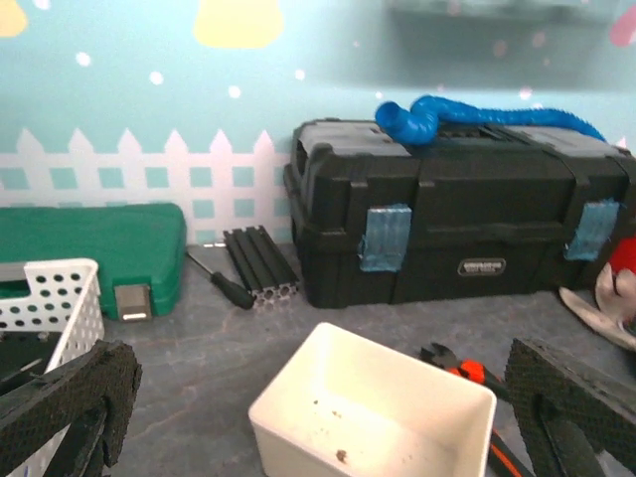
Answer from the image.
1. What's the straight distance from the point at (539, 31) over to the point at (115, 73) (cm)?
about 57.9 cm
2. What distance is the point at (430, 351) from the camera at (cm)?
about 40.3 cm
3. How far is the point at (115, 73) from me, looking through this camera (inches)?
about 18.8 in
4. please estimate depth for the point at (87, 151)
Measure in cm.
about 51.6 cm
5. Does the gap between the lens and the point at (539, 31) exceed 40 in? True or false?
false
